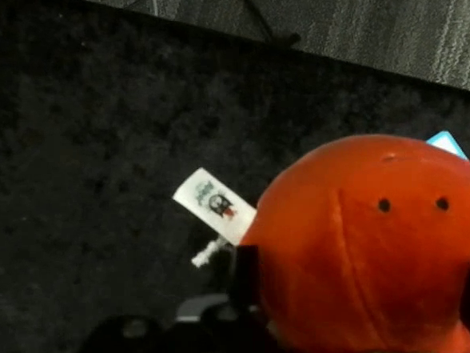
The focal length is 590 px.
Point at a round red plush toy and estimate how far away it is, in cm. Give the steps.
Position in the image: (380, 226)
Endpoints: (262, 195), (460, 304)
Size in pixels = √((460 − 262)² + (304 − 195)²) = 226 px
Actual size ≈ 6.0 cm
Distance from the camera = focal length × actual size / size in pixels = 590 × 6.0 / 226 = 15.7 cm
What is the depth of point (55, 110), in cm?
21.5
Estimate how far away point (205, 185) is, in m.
0.22
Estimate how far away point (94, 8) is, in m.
0.22
